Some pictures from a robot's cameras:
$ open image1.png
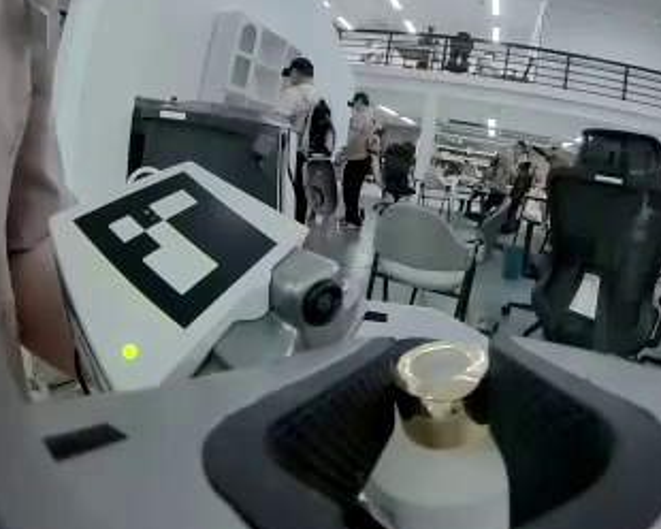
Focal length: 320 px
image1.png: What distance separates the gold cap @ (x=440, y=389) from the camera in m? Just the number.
0.10
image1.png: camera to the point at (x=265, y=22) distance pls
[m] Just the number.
2.29
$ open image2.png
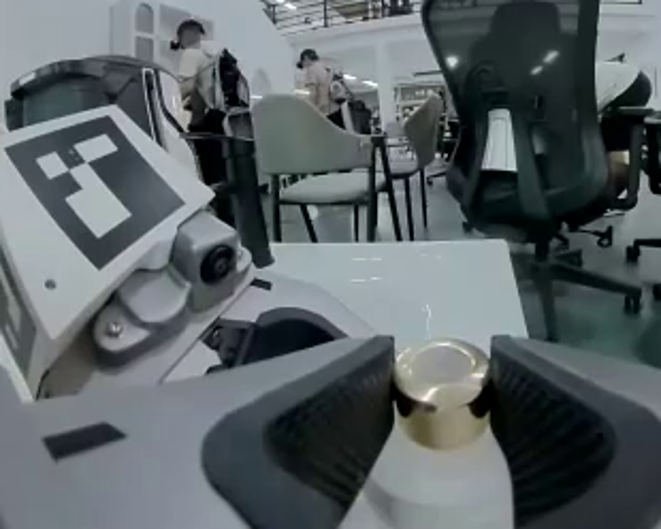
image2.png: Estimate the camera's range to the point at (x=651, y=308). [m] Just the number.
0.71
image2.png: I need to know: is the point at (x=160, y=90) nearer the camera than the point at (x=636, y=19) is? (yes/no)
Yes.
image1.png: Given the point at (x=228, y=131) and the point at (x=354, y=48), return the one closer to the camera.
point at (x=228, y=131)
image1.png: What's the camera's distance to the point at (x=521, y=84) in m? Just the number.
3.84
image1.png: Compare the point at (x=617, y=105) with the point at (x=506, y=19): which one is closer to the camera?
point at (x=617, y=105)
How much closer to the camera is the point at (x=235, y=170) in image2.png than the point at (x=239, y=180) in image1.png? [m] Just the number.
0.80
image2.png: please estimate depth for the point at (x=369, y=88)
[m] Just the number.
4.82
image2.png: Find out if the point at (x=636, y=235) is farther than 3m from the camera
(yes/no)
No.
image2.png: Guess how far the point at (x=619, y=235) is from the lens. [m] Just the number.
1.14
